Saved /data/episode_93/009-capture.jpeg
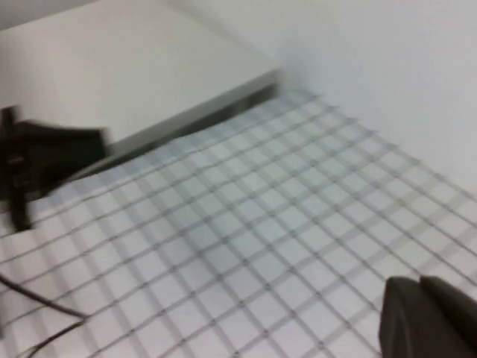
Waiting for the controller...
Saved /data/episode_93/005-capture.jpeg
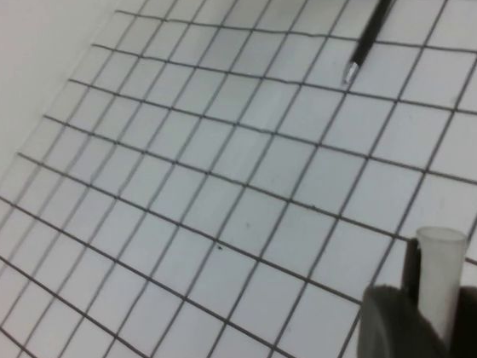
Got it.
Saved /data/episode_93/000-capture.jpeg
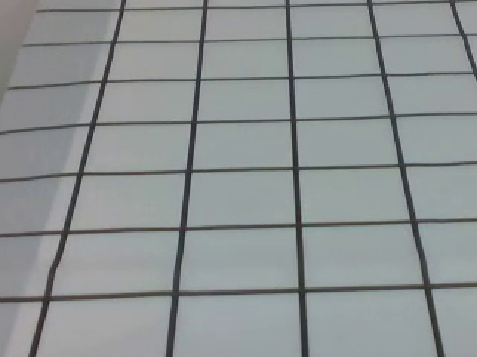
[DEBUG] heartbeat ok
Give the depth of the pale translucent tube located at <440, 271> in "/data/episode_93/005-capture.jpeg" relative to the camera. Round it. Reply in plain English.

It's about 11 centimetres away.

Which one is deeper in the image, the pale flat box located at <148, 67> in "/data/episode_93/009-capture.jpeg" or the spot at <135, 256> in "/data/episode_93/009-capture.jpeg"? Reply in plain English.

I think the pale flat box located at <148, 67> in "/data/episode_93/009-capture.jpeg".

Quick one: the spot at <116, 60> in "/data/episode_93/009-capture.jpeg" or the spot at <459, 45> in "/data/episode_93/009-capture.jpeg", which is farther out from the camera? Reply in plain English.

The more distant is the spot at <116, 60> in "/data/episode_93/009-capture.jpeg".

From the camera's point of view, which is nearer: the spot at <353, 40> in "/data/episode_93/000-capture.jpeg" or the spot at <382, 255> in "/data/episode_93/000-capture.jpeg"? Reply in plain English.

The nearer one is the spot at <382, 255> in "/data/episode_93/000-capture.jpeg".

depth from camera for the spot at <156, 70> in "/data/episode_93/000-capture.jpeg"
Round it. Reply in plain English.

48 centimetres or so.

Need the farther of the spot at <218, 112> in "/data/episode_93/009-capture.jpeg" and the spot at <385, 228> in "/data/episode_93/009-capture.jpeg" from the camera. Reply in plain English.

The spot at <218, 112> in "/data/episode_93/009-capture.jpeg" is further.

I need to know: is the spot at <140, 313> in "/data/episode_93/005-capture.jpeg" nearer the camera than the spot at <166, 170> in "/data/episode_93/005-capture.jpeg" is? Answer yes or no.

yes

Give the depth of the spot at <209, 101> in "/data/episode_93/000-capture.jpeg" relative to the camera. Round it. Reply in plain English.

The spot at <209, 101> in "/data/episode_93/000-capture.jpeg" sits about 45 centimetres away.

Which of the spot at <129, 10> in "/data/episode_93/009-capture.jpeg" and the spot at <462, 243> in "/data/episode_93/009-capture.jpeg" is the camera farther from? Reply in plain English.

My answer is the spot at <129, 10> in "/data/episode_93/009-capture.jpeg".

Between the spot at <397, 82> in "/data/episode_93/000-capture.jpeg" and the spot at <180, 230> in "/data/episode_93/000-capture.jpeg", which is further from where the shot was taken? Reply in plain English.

It would be the spot at <397, 82> in "/data/episode_93/000-capture.jpeg".

